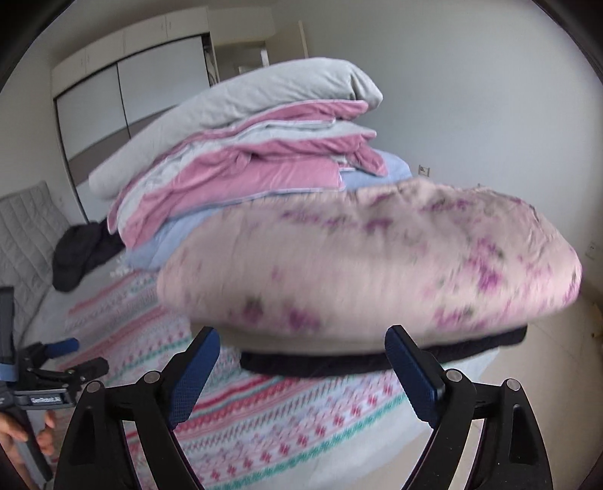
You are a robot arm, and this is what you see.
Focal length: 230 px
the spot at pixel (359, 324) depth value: 18.4 centimetres
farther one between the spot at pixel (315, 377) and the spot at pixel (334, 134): the spot at pixel (334, 134)
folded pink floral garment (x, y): (370, 256)
